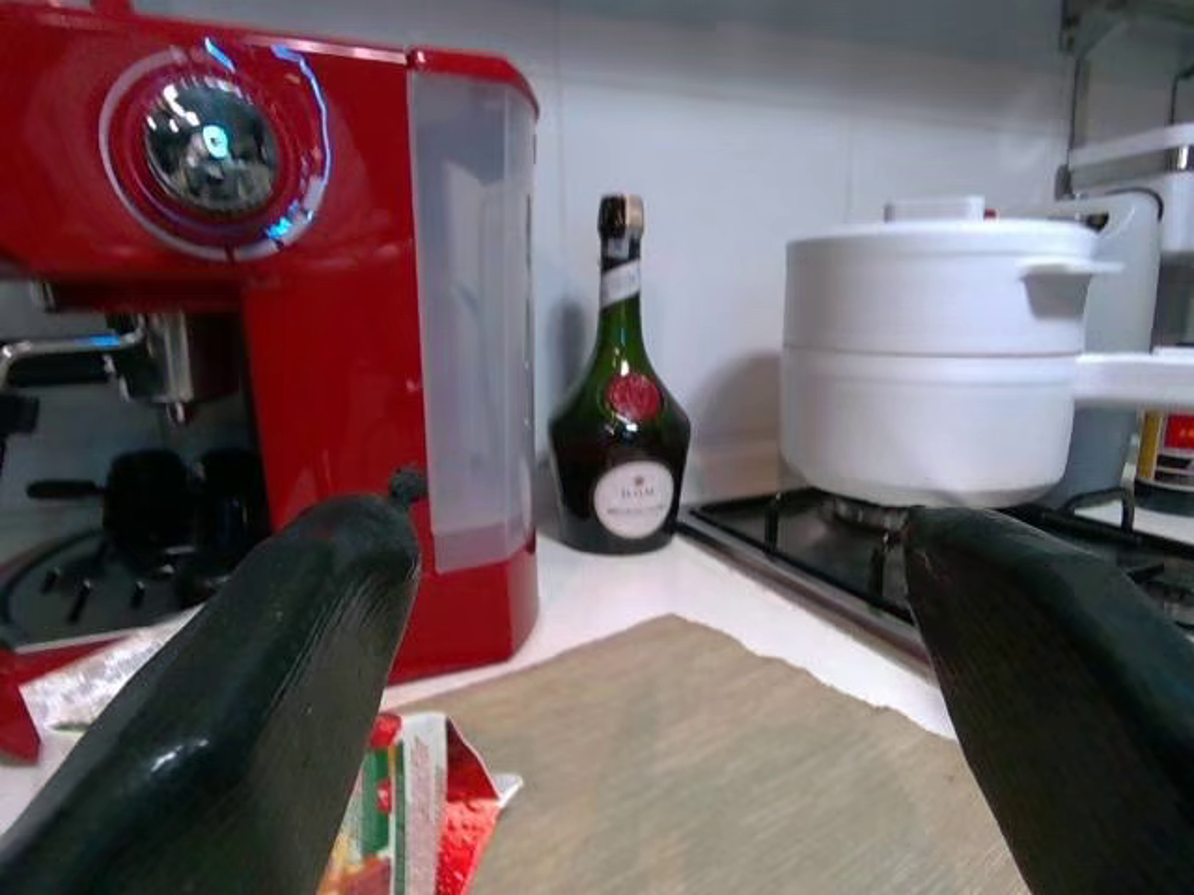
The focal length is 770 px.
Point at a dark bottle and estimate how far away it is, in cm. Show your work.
Position in the image: (620, 429)
Opposite edges: (619, 196), (619, 552)
Apparent span = 552 - 196 = 356 px
True span: about 23.9 cm
Distance = focal length * true span / apparent span = 770 * 23.9 / 356 = 51.7 cm
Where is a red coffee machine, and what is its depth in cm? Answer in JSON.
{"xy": [325, 194], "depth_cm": 30.2}
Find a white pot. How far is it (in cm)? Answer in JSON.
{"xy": [939, 371], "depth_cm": 45.0}
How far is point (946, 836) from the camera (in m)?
0.244
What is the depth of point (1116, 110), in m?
0.829
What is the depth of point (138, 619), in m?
0.327
